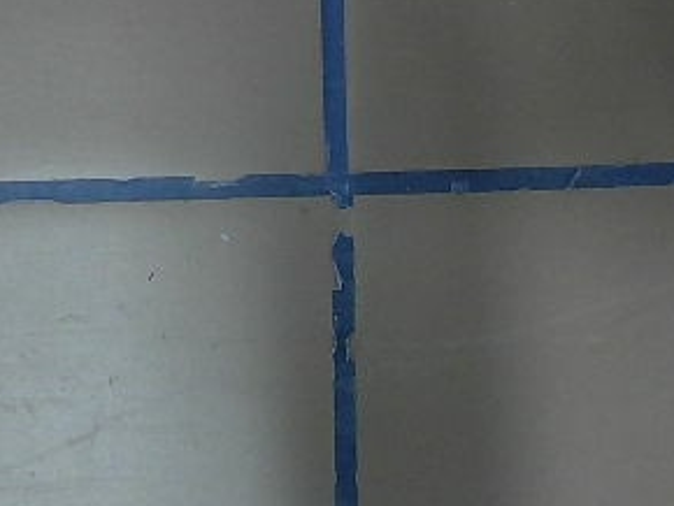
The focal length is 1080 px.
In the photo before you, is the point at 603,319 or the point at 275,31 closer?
the point at 275,31

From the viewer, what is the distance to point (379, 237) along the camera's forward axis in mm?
476

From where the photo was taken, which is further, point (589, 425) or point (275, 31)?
point (589, 425)

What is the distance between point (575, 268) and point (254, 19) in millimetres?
179

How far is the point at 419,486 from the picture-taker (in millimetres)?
492

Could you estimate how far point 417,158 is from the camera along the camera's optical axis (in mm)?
472

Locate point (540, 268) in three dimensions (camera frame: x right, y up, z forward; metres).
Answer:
(0.090, -0.007, 0.484)

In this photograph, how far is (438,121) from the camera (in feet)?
1.545

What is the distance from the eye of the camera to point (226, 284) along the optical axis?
472 millimetres

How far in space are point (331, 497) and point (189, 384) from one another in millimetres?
82

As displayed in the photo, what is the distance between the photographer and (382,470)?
1.606ft

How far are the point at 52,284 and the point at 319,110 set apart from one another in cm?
13.8

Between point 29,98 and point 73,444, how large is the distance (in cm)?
15.2

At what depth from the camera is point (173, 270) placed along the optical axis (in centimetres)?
46.8

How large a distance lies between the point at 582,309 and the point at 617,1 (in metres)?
0.137

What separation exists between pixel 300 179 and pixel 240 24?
0.072 metres

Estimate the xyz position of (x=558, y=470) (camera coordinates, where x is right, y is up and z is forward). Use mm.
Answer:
(101, -99, 498)

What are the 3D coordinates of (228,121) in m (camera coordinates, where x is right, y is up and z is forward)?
(-0.047, 0.057, 0.462)

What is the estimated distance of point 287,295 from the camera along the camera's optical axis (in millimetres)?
475

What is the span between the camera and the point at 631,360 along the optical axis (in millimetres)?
494
